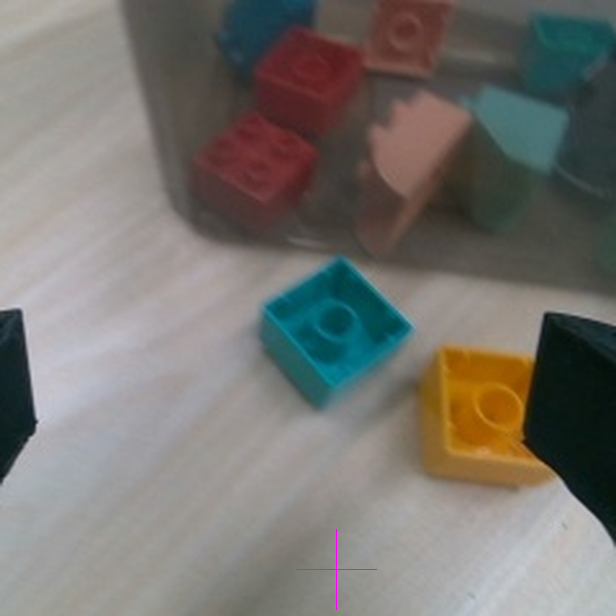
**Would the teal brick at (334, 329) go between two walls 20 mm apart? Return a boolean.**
false

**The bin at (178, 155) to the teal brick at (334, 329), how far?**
71 mm

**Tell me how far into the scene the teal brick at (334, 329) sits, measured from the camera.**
169 mm

